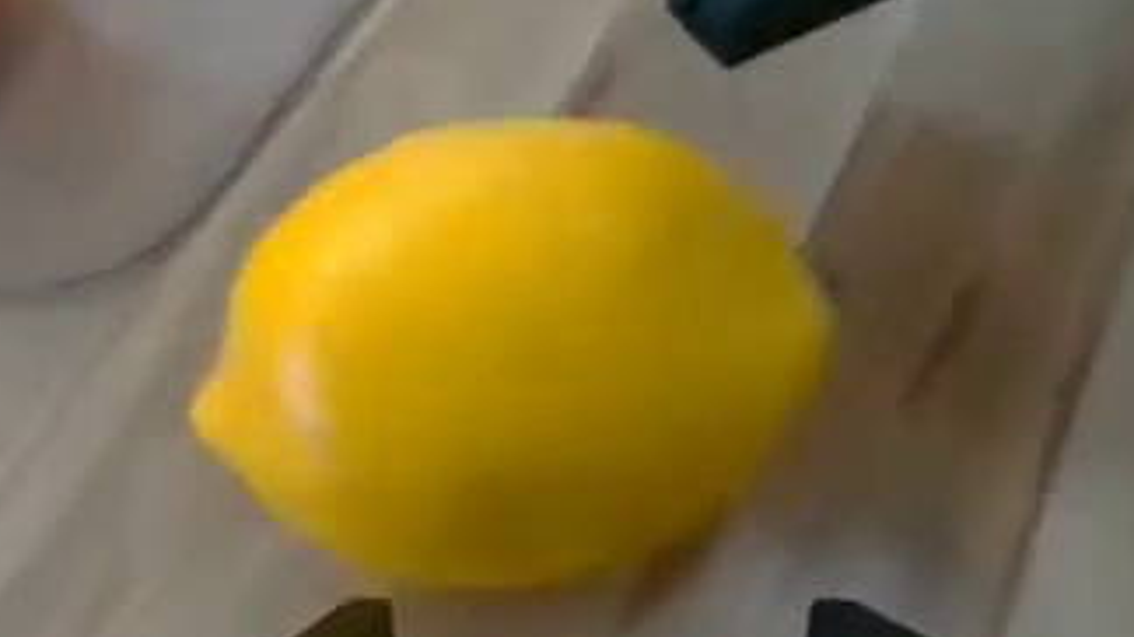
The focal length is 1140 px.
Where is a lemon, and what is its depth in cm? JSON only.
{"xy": [516, 369], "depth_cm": 11.4}
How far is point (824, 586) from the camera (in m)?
0.144
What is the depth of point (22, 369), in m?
0.159
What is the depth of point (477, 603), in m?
0.144
